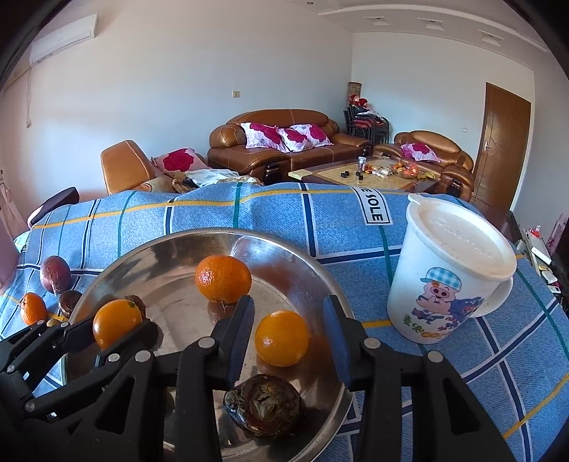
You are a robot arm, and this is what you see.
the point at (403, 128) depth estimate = 3.1 metres
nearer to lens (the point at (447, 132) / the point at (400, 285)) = the point at (400, 285)
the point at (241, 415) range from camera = 0.1 metres
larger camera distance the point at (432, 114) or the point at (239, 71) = the point at (432, 114)
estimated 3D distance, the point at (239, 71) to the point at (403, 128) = 2.8 metres
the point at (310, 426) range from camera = 0.1 metres
